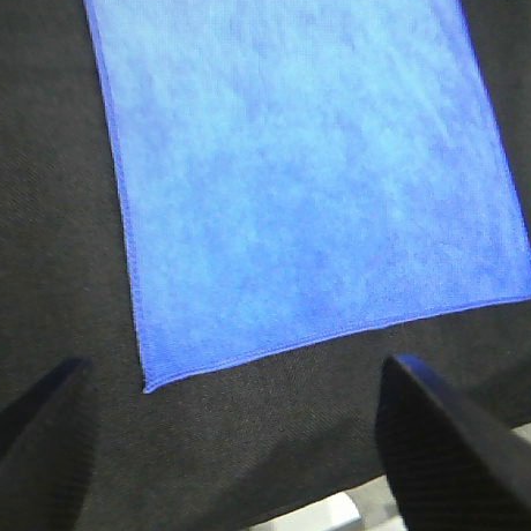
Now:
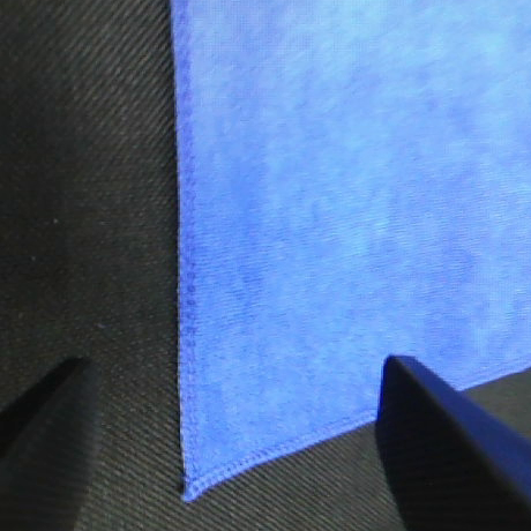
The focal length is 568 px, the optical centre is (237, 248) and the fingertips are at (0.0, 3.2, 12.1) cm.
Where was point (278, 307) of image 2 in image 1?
[191, 281]
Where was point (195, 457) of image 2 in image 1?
[150, 368]
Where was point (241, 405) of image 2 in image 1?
[176, 339]
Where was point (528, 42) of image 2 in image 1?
[332, 129]
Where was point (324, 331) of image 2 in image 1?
[225, 297]
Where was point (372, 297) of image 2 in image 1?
[254, 277]
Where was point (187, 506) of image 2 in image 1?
[147, 396]
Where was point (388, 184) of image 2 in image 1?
[252, 211]
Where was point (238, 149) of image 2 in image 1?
[153, 197]
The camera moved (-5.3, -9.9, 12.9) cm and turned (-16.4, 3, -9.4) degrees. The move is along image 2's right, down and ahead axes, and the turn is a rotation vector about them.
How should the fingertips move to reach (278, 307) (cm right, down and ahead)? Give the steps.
Match in image 1: (191, 281)
Lens distortion: small
Without the rotation = (191, 281) rotated by (16.4, -3, 9.4) degrees = (168, 106)
Parallax in y = 106 - 307 = -201 px
Pixels from centre = 106 - 248 = -142 px
Depth = (focal length × move down - pixels from centre × move ahead) / parallax = (568 × (-9.9) - (-142) × 12.9) / (-201) = (-5623.2 - (-1831.8)) / (-201) = -3791.4 / (-201) = 18.9 cm
Right of the camera = (x - centre x) × depth / focal length = (278 - 237) × 18.9 / 568 = 1.4 cm
Down from the camera = (y - centre y) × depth / focal length = (307 - 248) × 18.9 / 568 = 2.0 cm
From the fingertips = (right, down, depth) - fingertips = (1.4, 2.0, 18.9) - (0.0, 3.2, 12.1) = (1.4, -1.2, 6.8) cm
Between the fingers? no
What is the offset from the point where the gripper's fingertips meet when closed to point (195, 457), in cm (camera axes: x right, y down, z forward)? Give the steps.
Match in image 1: (150, 368)
Lens distortion: small
Without the rotation = (150, 368) rotated by (16.4, -3, 9.4) degrees = (116, 186)
Parallax in y = 186 - 457 = -271 px
Pixels from centre = 186 - 248 = -62 px
Depth = (focal length × move down - pixels from centre × move ahead) / parallax = (568 × (-9.9) - (-62) × 12.9) / (-271) = (-5623.2 - (-799.8)) / (-271) = -4823.4 / (-271) = 17.8 cm
Right of the camera = (x - centre x) × depth / focal length = (195 - 237) × 17.8 / 568 = -1.3 cm
Down from the camera = (y - centre y) × depth / focal length = (457 - 248) × 17.8 / 568 = 6.5 cm
From the fingertips = (right, down, depth) - fingertips = (-1.3, 6.5, 17.8) - (0.0, 3.2, 12.1) = (-1.3, 3.3, 5.7) cm
Between the fingers? no
